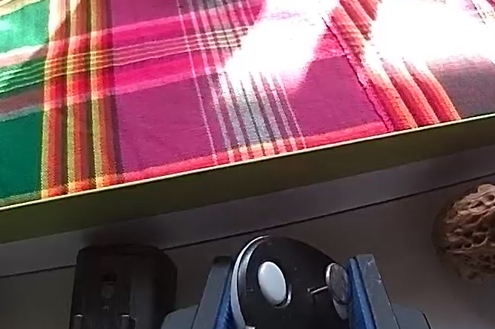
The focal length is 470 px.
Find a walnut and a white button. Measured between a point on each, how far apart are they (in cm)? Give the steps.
Walnut: pixel (486, 232), depth ≈ 12.4 cm
White button: pixel (273, 287), depth ≈ 10.3 cm
Difference across the image ≈ 5.9 cm
Depth difference = 12.4 - 10.3 = 2.1 cm
Straight-line distance = √(difference across the image² + depth difference²) = √(5.9² + 2.1²) = 6.3 cm
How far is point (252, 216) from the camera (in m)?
0.13
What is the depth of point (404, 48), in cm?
20.3
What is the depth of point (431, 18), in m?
0.22
